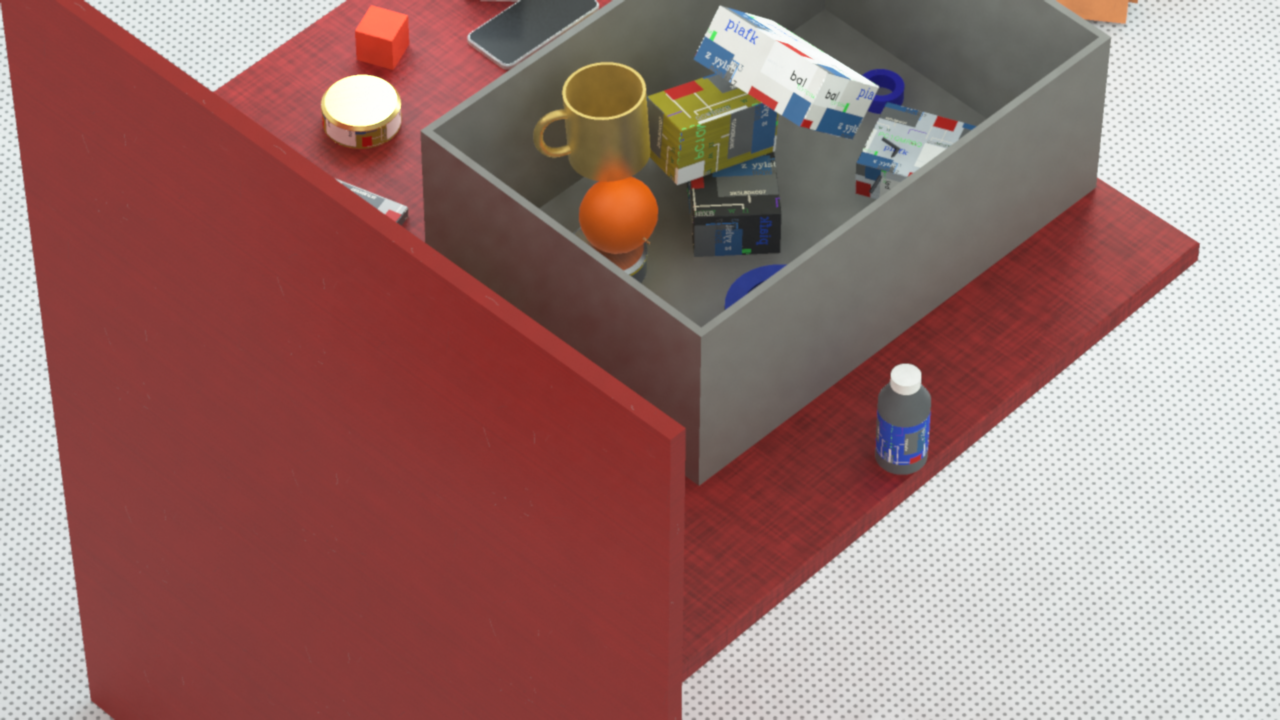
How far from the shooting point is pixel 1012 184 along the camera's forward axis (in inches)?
198.48

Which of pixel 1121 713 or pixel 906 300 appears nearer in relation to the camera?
pixel 906 300

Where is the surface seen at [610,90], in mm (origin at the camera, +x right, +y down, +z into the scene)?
(-31, -279, 5041)

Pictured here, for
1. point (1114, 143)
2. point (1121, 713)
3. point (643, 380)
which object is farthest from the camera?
point (1114, 143)

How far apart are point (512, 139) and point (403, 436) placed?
38.7 centimetres

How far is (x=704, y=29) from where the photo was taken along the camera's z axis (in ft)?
17.08

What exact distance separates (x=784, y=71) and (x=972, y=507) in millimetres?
1155

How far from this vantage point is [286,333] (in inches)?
192.48

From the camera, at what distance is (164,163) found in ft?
16.00

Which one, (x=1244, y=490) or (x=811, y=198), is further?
(x=1244, y=490)

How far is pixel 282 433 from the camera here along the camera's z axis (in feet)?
16.47

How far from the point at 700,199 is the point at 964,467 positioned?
1.04 metres

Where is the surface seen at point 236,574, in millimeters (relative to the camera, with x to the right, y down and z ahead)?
(-438, 233, 5287)

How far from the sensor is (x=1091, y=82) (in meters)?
5.05

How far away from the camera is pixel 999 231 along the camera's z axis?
5.08 metres

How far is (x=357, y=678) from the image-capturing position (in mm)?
5213

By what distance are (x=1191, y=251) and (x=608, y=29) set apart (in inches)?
25.86
